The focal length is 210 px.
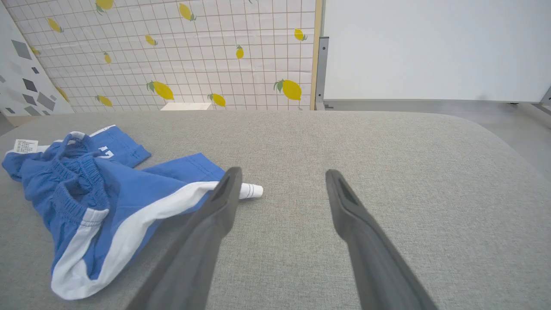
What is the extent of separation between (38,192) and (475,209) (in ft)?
1.642

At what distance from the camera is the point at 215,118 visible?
1.402 feet

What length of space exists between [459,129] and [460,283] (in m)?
0.299

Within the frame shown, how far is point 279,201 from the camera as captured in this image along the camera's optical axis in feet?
0.827

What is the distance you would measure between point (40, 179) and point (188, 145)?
179 mm

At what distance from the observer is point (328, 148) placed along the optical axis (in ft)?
1.071

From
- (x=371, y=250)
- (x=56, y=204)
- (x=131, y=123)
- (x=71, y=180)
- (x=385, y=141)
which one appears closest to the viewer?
(x=371, y=250)

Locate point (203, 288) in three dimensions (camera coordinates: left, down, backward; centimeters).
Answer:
(2.2, 4.2, -6.5)

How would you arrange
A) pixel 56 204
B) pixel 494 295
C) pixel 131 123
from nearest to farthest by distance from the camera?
1. pixel 494 295
2. pixel 56 204
3. pixel 131 123

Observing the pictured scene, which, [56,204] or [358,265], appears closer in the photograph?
[358,265]

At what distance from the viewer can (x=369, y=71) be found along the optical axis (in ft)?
3.217

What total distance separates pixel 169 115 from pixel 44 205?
0.268m

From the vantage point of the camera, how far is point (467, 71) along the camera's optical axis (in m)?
0.930

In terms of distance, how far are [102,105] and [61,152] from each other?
39.54 inches

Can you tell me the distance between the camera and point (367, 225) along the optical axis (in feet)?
0.240

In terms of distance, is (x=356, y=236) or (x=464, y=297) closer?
(x=356, y=236)

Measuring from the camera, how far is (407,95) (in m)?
1.033

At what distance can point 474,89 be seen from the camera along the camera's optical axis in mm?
980

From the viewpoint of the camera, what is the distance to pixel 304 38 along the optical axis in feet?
2.553

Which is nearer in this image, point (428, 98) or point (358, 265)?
point (358, 265)

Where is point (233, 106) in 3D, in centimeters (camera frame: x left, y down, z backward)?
(19.4, -22.1, -98.4)

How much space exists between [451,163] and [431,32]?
2.810ft

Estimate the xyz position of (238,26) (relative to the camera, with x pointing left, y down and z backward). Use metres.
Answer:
(0.137, -0.468, -0.773)
